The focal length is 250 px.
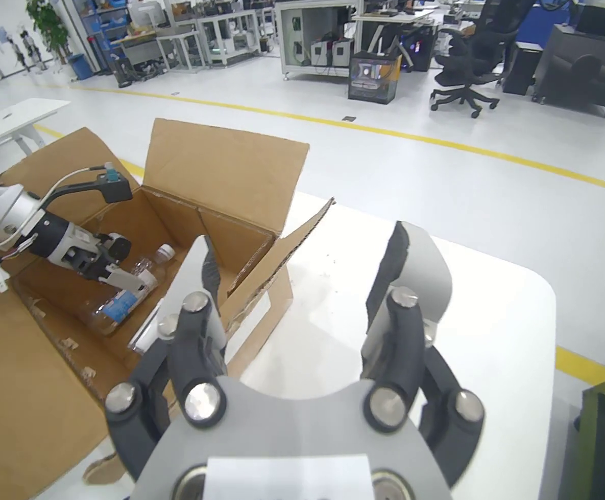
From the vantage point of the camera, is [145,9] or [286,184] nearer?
[286,184]

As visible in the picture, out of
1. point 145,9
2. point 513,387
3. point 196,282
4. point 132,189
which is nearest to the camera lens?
point 196,282

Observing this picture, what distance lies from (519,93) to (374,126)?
5.758ft

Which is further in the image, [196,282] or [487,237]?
[487,237]

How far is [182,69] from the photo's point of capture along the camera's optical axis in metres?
3.84

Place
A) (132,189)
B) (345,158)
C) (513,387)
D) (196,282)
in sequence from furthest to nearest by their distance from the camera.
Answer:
1. (345,158)
2. (132,189)
3. (513,387)
4. (196,282)

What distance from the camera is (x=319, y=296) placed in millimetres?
395

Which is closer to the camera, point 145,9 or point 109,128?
point 109,128

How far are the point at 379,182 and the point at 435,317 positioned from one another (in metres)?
1.64

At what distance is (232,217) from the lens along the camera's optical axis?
13.31 inches

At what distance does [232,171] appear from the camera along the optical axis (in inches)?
13.25

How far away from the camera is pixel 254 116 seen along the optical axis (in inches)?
95.42

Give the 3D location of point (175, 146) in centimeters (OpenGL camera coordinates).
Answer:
(-19.7, 15.9, -35.8)

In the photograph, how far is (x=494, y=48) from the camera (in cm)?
171.0

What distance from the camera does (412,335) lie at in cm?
7.3

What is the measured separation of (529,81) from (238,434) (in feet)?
11.86

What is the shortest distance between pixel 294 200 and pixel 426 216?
3.498ft

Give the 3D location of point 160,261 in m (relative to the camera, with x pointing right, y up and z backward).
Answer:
(-0.266, -0.021, -0.446)

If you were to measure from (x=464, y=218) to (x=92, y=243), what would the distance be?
153.9cm

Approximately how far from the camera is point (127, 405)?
0.06 meters

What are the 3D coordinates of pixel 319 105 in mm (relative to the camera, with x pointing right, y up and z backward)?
(163, 1520, -2448)

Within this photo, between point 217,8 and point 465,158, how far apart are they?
14.540ft

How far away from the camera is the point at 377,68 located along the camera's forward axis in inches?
87.55
